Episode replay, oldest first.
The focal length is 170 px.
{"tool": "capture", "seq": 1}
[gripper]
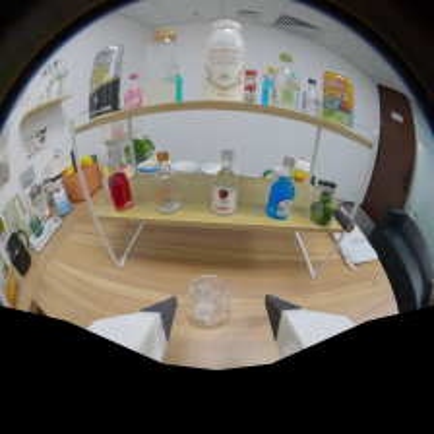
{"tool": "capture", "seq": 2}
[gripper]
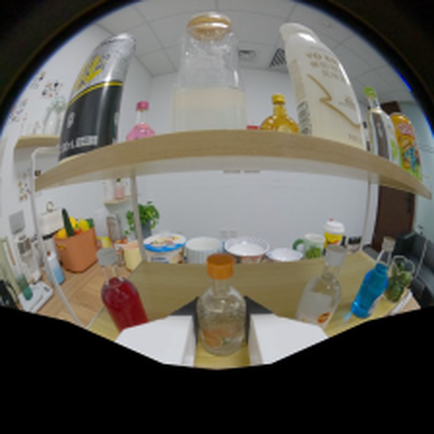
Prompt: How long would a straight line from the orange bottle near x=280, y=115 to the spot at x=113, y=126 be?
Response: Approx. 0.185 m

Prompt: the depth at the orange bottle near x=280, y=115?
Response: Approx. 0.173 m

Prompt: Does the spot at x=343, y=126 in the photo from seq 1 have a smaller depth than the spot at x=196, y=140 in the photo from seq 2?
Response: No

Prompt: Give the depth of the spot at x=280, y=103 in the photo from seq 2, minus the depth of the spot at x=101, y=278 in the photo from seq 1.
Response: -0.151 m

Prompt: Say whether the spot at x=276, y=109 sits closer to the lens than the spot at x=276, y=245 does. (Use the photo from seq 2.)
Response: Yes

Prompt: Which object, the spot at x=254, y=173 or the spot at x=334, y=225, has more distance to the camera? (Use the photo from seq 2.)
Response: The spot at x=254, y=173

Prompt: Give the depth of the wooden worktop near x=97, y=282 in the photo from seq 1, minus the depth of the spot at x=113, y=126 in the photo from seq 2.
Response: 0.214 m

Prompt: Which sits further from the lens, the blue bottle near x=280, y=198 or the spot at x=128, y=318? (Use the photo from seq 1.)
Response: The blue bottle near x=280, y=198

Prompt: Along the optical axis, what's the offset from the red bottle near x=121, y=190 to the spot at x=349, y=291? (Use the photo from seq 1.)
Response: Approx. 0.047 m

